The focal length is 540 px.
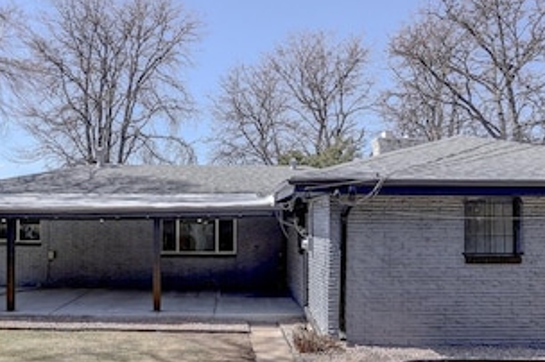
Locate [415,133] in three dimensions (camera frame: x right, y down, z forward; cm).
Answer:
(742, -242, 2897)

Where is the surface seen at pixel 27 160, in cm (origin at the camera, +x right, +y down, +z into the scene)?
(-1388, -113, 2974)

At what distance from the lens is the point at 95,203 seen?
441 inches

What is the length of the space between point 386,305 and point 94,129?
2498 centimetres

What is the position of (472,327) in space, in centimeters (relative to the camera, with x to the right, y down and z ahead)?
(313, 232, 850)

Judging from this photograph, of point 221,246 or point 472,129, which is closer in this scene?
point 221,246

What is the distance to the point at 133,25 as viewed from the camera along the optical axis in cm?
3062

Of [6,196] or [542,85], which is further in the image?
[542,85]

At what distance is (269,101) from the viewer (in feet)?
107

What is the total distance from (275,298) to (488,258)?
230 inches

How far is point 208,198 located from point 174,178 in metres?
3.25

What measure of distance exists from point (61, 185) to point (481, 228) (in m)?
10.5

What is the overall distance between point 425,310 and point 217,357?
10.9 feet

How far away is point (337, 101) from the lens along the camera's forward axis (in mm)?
32095

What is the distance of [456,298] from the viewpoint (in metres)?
8.48

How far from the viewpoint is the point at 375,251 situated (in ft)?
27.5

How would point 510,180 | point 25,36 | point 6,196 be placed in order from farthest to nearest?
point 25,36
point 6,196
point 510,180

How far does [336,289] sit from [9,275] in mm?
6851

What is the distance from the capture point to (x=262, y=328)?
9.63 meters

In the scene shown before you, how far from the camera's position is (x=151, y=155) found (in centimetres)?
3075

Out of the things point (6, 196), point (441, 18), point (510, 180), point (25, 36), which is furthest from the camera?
point (441, 18)

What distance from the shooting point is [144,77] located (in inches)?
1209

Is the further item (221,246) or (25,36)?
(25,36)
